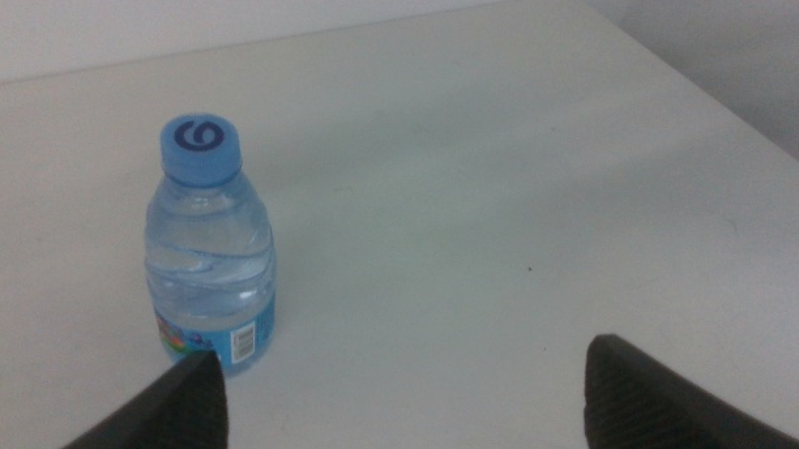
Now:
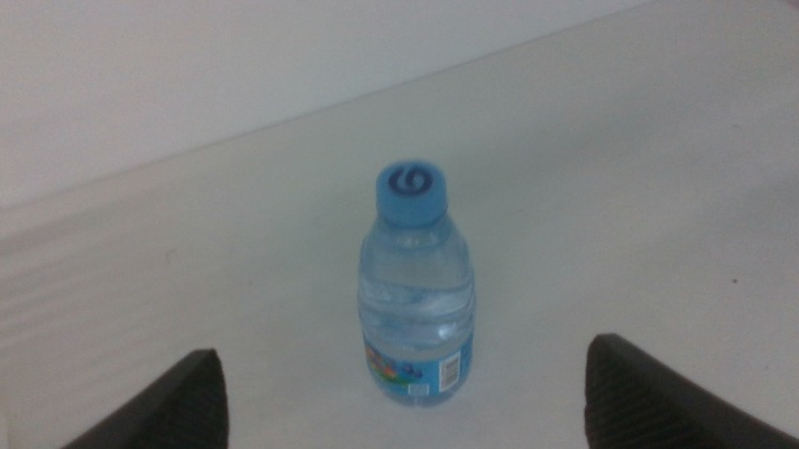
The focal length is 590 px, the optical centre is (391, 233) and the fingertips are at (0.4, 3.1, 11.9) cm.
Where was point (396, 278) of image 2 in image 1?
[185, 242]
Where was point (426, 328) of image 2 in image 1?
[216, 296]
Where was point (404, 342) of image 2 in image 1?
[192, 311]
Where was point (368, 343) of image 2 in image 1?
[157, 312]
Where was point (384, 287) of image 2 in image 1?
[171, 251]
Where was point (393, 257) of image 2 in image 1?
[181, 218]
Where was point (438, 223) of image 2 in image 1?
[231, 183]
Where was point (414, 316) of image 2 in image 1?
[204, 283]
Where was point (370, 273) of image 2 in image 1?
[156, 235]
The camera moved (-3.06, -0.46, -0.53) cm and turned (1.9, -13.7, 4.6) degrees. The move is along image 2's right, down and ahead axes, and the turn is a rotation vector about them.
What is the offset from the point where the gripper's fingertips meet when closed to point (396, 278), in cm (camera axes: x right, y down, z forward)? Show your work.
In image 1: (185, 242)
Lens distortion: small
With the camera's turn undone = (185, 242) rotated by (-1.9, 13.7, -4.6) degrees = (335, 271)
Disparity in x = 335 - 396 = -61 px
Pixels from centre = 335 - 391 = -56 px
Depth = (focal length * move right - pixels from centre * move ahead) / disparity = (590 * (-3.06) - (-56) * (-0.53)) / (-61) = (-1805.4 - 29.68) / (-61) = -1835.08 / (-61) = 30.1 cm
Right of the camera = (x - centre x) * depth / focal length = (396 - 391) * 30.1 / 590 = 0.3 cm
Down from the camera = (y - centre y) * depth / focal length = (278 - 233) * 30.1 / 590 = 2.3 cm
Offset = (right, down, depth) - fingertips = (0.3, 2.3, 30.1) - (0.4, 3.1, 11.9) = (-0.1, -0.8, 18.2) cm
Would the fingertips close on that exact spot? no
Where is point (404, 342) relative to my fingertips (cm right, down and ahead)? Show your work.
In image 1: (192, 311)
Lens distortion: small
With the camera's turn undone = (192, 311) rotated by (-1.9, 13.7, -4.6) degrees = (347, 336)
Disparity in x = 347 - 404 = -57 px
Pixels from centre = 347 - 391 = -44 px
Depth = (focal length * move right - pixels from centre * move ahead) / disparity = (590 * (-3.06) - (-44) * (-0.53)) / (-57) = (-1805.4 - 23.32) / (-57) = -1828.72 / (-57) = 32.1 cm
Right of the camera = (x - centre x) * depth / focal length = (404 - 391) * 32.1 / 590 = 0.7 cm
Down from the camera = (y - centre y) * depth / focal length = (342 - 233) * 32.1 / 590 = 5.9 cm
Offset = (right, down, depth) - fingertips = (0.7, 5.9, 32.1) - (0.4, 3.1, 11.9) = (0.3, 2.8, 20.2) cm
Would the fingertips close on that exact spot? no
